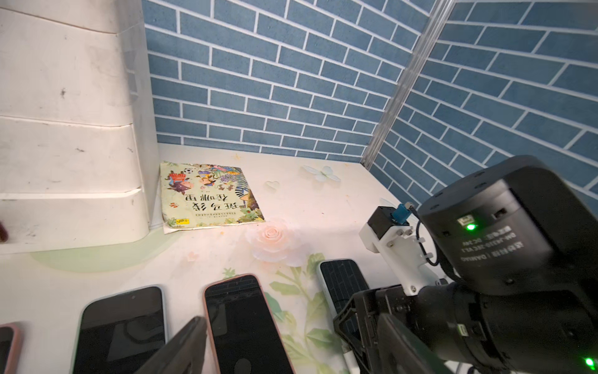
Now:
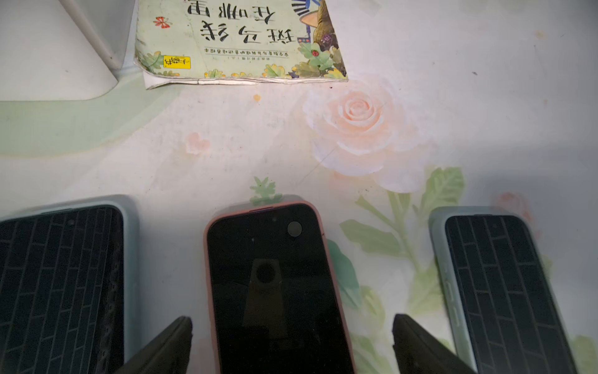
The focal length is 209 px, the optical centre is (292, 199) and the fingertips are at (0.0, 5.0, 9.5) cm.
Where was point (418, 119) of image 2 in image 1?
[300, 234]
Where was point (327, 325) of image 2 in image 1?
[267, 326]
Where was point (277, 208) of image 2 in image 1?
[237, 278]
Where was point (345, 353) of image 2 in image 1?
[279, 342]
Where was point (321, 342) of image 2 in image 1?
[266, 337]
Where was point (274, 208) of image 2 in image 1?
[236, 278]
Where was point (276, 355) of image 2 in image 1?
[243, 346]
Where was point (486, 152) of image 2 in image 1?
[333, 244]
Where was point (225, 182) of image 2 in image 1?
[209, 271]
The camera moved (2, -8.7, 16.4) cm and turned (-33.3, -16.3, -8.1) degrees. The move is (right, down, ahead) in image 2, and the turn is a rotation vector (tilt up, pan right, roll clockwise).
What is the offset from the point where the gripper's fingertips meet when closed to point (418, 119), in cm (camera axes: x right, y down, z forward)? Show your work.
Same point in image 1: (300, 234)
Lens distortion: small
With the camera's turn undone = (300, 234) rotated by (33.3, 16.3, 8.1) degrees = (370, 111)
Parallax in x = 370 − 418 = -48 px
Pixels from centre = 370 − 292 = 78 px
Depth = (focal length × move right − pixels from centre × move ahead) / parallax = (209 × 2 − 78 × 16.4) / (-48) = (418 − 1279.2) / (-48) = -861.2 / (-48) = 17.9 cm
Right of the camera ≈ 10.8 cm
Down from the camera ≈ -6.5 cm
From the fingertips = (right, down, depth) − fingertips = (10.8, -6.5, 17.9) − (0.0, 5.0, 9.5) = (10.8, -11.5, 8.4) cm
If I closed now, would that point be between the fingertips? no
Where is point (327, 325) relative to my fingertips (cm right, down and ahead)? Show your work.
Same point in image 1: (267, 326)
Lens distortion: small
With the camera's turn undone = (267, 326) rotated by (33.3, 16.3, 8.1) degrees = (320, 191)
Parallax in y = 191 − 325 = -134 px
Pixels from centre = 191 − 199 = -8 px
Depth = (focal length × move down − pixels from centre × move ahead) / parallax = (209 × (-8.7) − (-8) × 16.4) / (-134) = (-1818.3 − (-131.2)) / (-134) = -1687.1 / (-134) = 12.6 cm
Right of the camera ≈ 2.1 cm
Down from the camera ≈ 7.0 cm
From the fingertips = (right, down, depth) − fingertips = (2.1, 7.0, 12.6) − (0.0, 5.0, 9.5) = (2.1, 2.0, 3.1) cm
If I closed now, would that point be between the fingertips? no
